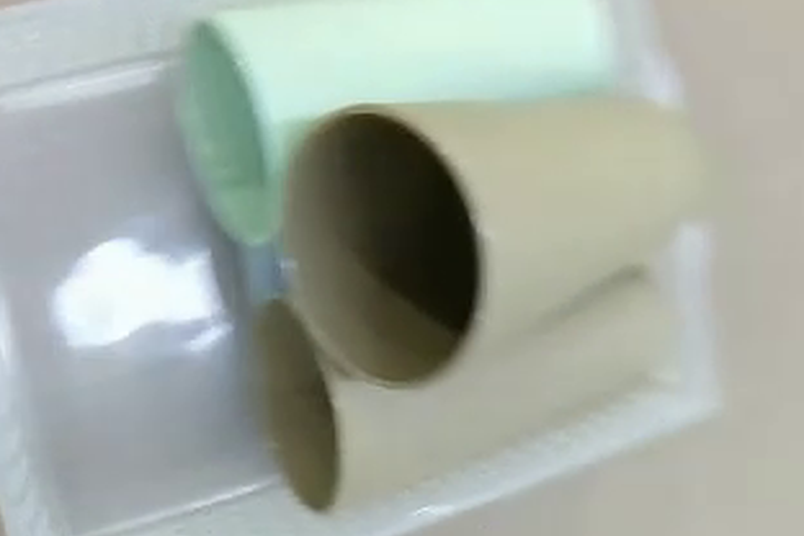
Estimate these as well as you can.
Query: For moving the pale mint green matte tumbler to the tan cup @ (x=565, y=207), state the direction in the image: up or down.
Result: Down
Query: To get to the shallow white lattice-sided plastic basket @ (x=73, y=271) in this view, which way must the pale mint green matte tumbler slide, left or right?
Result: Left
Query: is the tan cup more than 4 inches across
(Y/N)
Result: N
